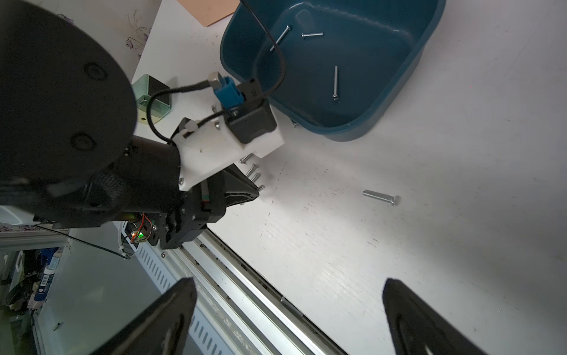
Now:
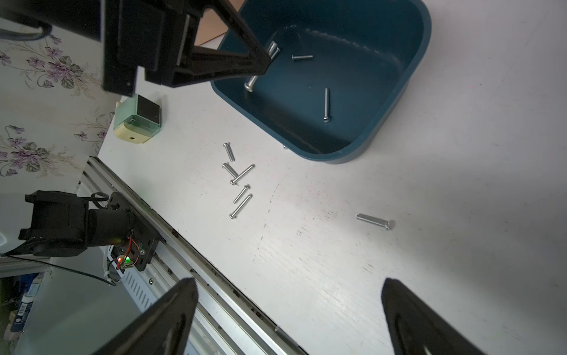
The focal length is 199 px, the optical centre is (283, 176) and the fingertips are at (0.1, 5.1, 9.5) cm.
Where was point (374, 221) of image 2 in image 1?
[380, 196]
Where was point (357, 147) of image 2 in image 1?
[365, 120]
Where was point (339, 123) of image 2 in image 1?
[348, 100]
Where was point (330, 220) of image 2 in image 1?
[336, 197]
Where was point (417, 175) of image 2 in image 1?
[425, 151]
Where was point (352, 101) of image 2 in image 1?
[362, 78]
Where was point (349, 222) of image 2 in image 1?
[355, 198]
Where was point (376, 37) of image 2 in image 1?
[388, 11]
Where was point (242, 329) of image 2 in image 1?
[249, 299]
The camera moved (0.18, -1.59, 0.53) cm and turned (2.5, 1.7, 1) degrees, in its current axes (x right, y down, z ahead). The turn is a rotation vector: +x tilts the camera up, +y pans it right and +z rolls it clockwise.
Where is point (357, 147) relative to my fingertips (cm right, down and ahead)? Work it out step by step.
Match in image 1: (365, 120)
Lens distortion: small, but non-square pixels can throw off triangulation
Depth ~ 17.1 cm
Right of the camera ~ 6.3 cm
Down from the camera ~ -2.3 cm
Offset = (right, down, depth) - fingertips = (6.3, -2.3, 17.1) - (0.1, 5.1, 9.5) = (6.2, -7.4, 7.6) cm
If I closed now, would that point be between the fingertips? no
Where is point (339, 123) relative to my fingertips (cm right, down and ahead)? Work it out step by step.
Match in image 1: (348, 100)
Lens distortion: small, but non-square pixels can throw off triangulation
Depth ~ 24.8 cm
Right of the camera ~ 6.9 cm
Down from the camera ~ -6.1 cm
Offset = (right, down, depth) - fingertips = (6.9, -6.1, 24.8) - (0.1, 5.1, 9.5) = (6.8, -11.2, 15.3) cm
If I closed now, would that point be between the fingertips? no
